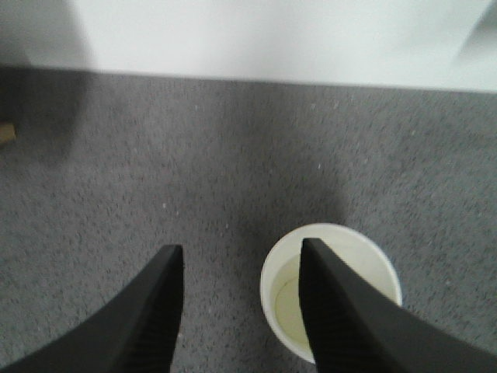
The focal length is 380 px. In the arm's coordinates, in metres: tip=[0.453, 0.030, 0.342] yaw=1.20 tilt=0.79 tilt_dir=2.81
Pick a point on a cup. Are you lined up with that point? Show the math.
Cup: pixel (363, 256)
Spot straight below the gripper: (243, 315)
Offset right in the image: about 0.086 m
Offset up in the image: about 0.033 m
Image right, in the arm's axes = (cos(yaw), sin(yaw)) = (cos(1.20), sin(1.20)) = (0.362, 0.932)
Image up, in the arm's axes = (-sin(yaw), cos(yaw)) = (-0.932, 0.362)
Move = offset right * image right + offset up * image up = 0.086 * (0.362, 0.932) + 0.033 * (-0.932, 0.362) = (0.000, 0.092) m
New position = tip + move = (0.453, 0.030) + (0.000, 0.092) = (0.453, 0.122) m
Length of the move = sqrt(0.000^2 + 0.092^2) = 0.092 m
Lined up (within 0.02 m)? 0.092 >= 0.02, so no
